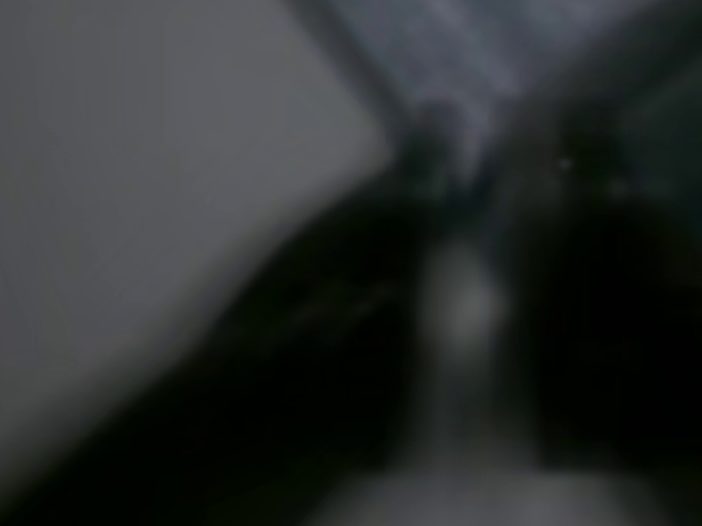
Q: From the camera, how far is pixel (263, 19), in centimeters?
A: About 20.0 centimeters.
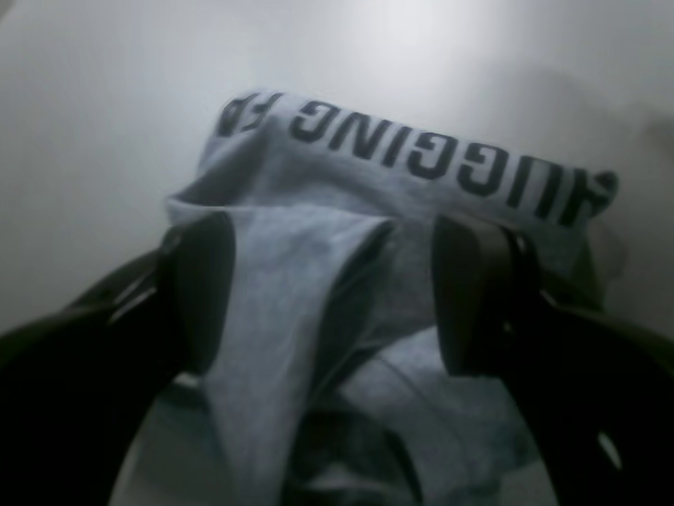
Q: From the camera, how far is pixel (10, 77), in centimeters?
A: About 31.0 centimeters.
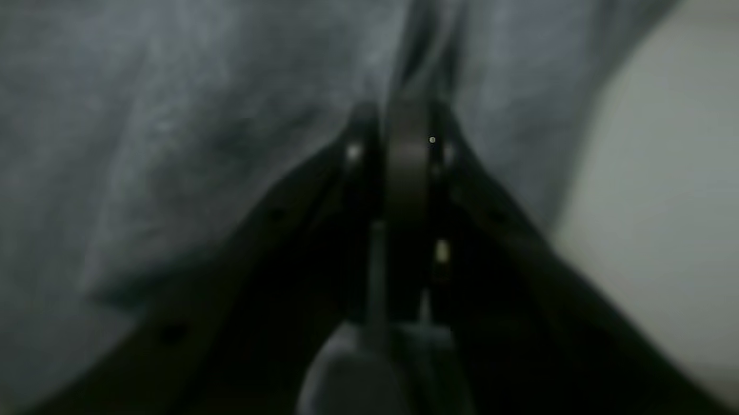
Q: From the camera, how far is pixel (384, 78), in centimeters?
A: About 11.4 centimeters.
